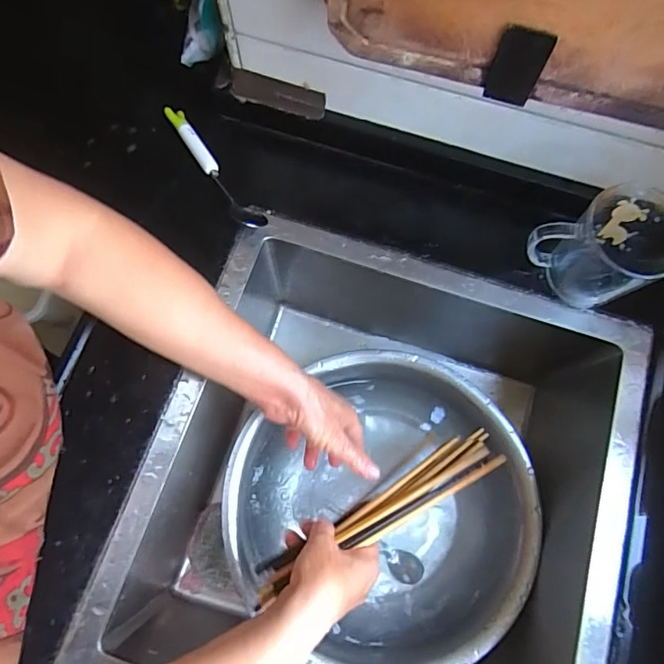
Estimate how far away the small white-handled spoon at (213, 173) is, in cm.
50.9
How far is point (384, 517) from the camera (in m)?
0.46
